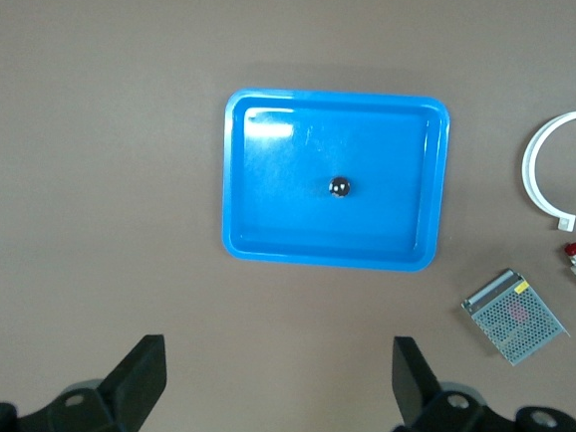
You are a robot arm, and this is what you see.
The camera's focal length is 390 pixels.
Input: I'd like the distance from the camera to point (x=326, y=32). [cm] No need to be exact. Spell it out.
Output: fifty-eight centimetres
Input: How far does the blue tray at (x=279, y=238) lie from the point of view of this shot, in cm? No need to be exact. Spell it out.
Output: sixty-four centimetres
Input: If you measured straight from point (x=409, y=101) to the capacitor at (x=338, y=185) with a ruler, what would you get, in cm? No need to be exact. Spell it out.
Output: sixteen centimetres
Input: If I'm looking through this camera, how far away is point (x=471, y=259), in cm? No need to be exact. Spell it out.
Output: sixty-one centimetres
Input: How far apart, point to point, are the blue tray at (x=279, y=238) and point (x=471, y=259), in cm? No need to be exact. Spell it out.
Output: thirty-one centimetres
Input: The capacitor at (x=338, y=185) vs point (x=267, y=336), which is nearer the lens?
Output: the capacitor at (x=338, y=185)
Input: Is the gap between the camera and point (x=409, y=101) smaller than 40 centimetres? (yes/no)
Output: no
